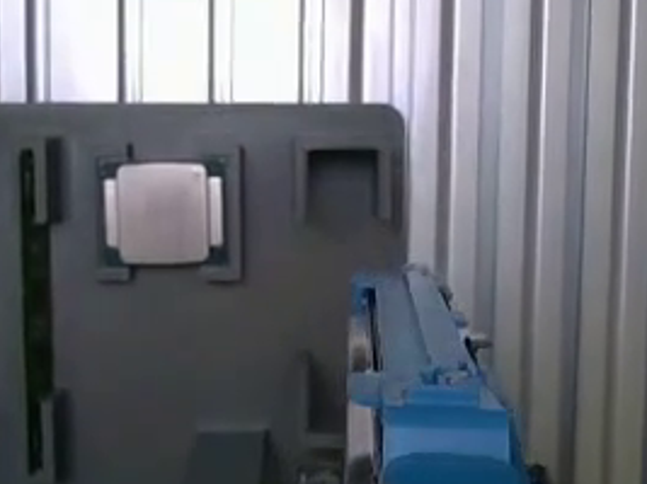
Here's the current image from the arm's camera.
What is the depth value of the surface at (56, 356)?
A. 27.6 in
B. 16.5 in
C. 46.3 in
B
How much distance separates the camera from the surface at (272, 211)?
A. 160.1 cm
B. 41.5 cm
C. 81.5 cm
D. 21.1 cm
B
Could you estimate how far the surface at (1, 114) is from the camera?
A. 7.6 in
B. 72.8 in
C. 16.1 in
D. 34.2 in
C
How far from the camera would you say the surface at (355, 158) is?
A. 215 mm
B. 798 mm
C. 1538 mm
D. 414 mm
D
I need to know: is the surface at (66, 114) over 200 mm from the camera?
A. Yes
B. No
A
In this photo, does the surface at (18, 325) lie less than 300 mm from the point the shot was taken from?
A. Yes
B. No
B
